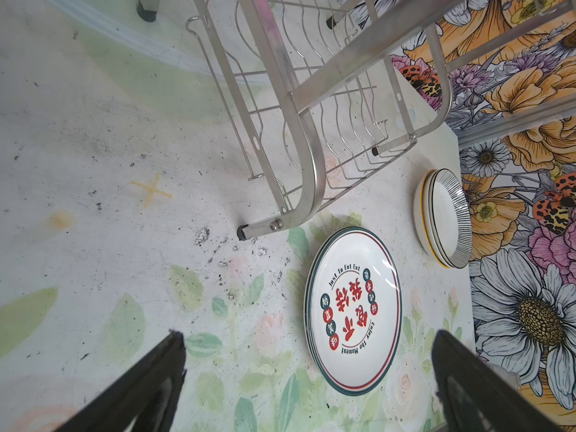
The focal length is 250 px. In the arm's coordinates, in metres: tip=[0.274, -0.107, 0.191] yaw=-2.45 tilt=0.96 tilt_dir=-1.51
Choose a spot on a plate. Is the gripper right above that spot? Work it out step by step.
Plate: pixel (353, 295)
Going straight down, the gripper lands at: (178, 307)
Gap right in the picture ≈ 0.225 m
Gap up in the picture ≈ -0.001 m
Picture right, in the arm's axes = (cos(yaw), sin(yaw)) = (cos(-2.45), sin(-2.45)) = (-0.770, -0.638)
Picture up, in the arm's axes = (-sin(yaw), cos(yaw)) = (0.638, -0.770)
Move = gap right × picture right + gap up × picture up = 0.225 × (-0.770, -0.638) + (-0.001) × (0.638, -0.770) = (-0.174, -0.143) m
New position = tip + move = (0.274, -0.107) + (-0.174, -0.143) = (0.100, -0.250) m
Length of the move = √((-0.174)² + (-0.143)²) = 0.225 m
Lined up (within 0.02 m)? 0.225 ≥ 0.02, so no
